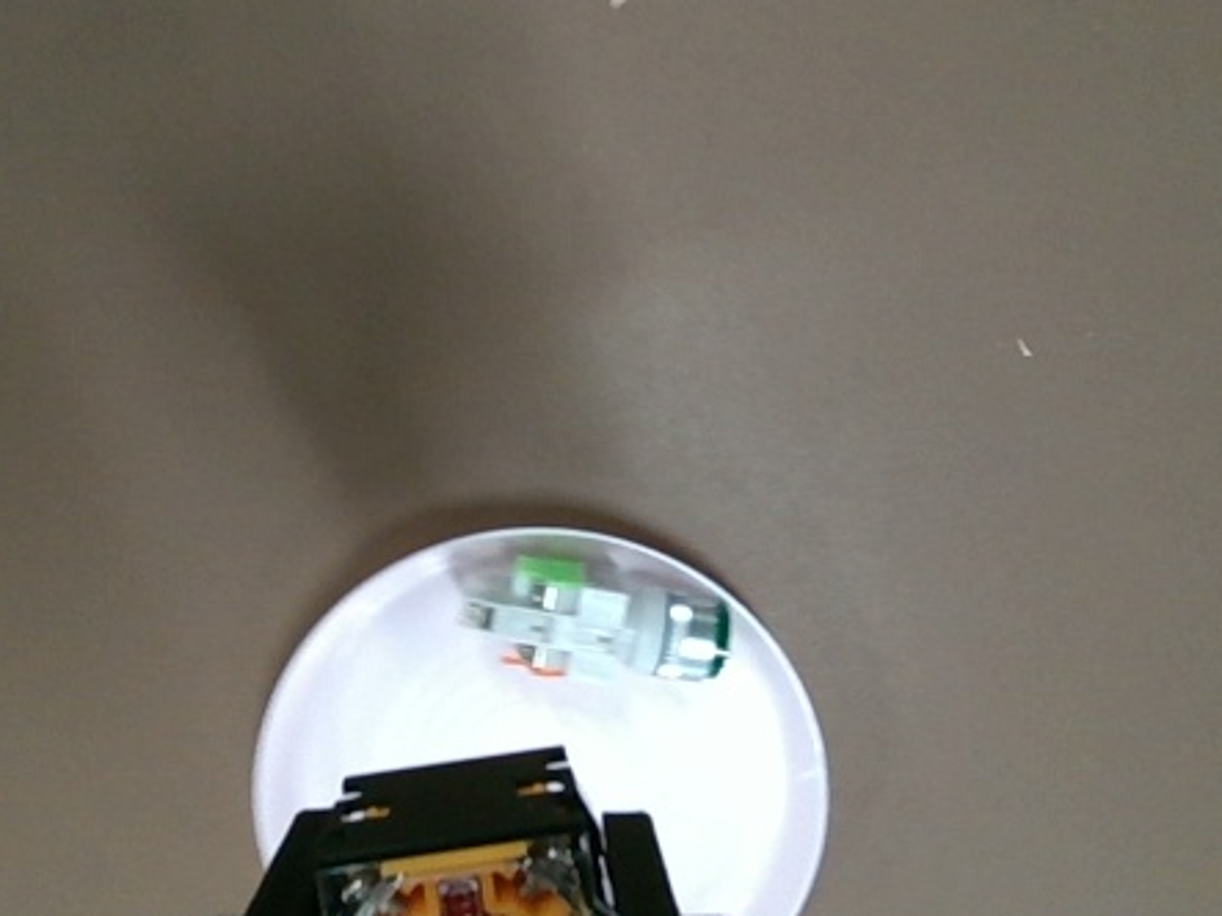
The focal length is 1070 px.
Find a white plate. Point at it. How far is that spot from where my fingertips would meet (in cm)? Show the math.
Where the fingertips would meet: pixel (474, 865), depth ≈ 16.4 cm
White plate: pixel (393, 685), depth ≈ 35.0 cm
Ahead = object depth - fingertip depth = 35.0 - 16.4 = 18.6 cm
Right of the fingertips ≈ -3.9 cm
Down from the fingertips ≈ 0.9 cm
Total distance = √(ahead² + right² + down²) = √(18.6² + (-3.9)² + 0.9²) = 19.0 cm
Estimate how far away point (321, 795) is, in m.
0.357
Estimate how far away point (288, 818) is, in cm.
35.4
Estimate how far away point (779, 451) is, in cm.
34.3
